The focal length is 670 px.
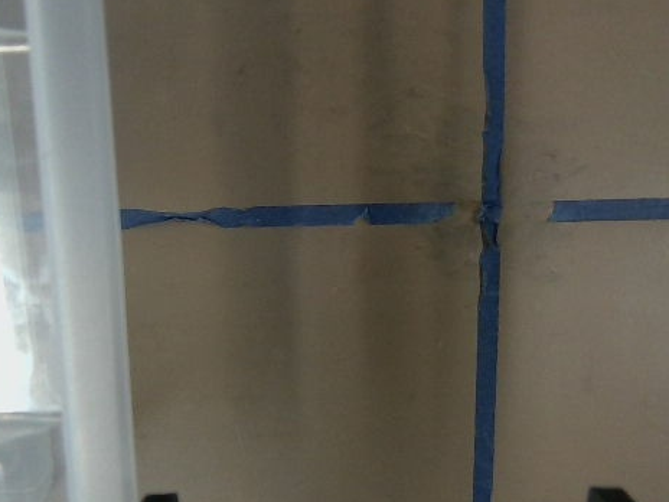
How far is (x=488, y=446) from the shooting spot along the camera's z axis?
336mm

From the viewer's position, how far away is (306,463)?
33.9cm

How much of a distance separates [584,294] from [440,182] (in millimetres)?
89

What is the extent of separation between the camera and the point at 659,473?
1.111ft

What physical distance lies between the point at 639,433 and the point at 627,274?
0.083 metres

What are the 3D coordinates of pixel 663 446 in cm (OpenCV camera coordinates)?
(16.7, 9.9, 33.6)

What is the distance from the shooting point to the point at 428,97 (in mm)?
304

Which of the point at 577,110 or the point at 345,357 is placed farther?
the point at 345,357

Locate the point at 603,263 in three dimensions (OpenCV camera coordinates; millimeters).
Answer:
(128, 6, 318)

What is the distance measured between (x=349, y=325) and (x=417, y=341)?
0.034 m

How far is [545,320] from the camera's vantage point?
12.73 inches

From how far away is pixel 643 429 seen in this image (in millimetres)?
334

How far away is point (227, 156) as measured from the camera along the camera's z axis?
309mm

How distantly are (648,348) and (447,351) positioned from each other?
98 millimetres

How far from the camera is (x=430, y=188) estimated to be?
31.1cm

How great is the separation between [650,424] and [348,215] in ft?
0.609

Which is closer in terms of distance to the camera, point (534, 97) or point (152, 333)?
point (534, 97)

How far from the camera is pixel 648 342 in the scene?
0.325 metres

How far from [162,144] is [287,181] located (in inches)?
2.37

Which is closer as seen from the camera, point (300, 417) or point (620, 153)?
point (620, 153)

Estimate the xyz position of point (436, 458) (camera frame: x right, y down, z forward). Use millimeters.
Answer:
(52, 105, 338)
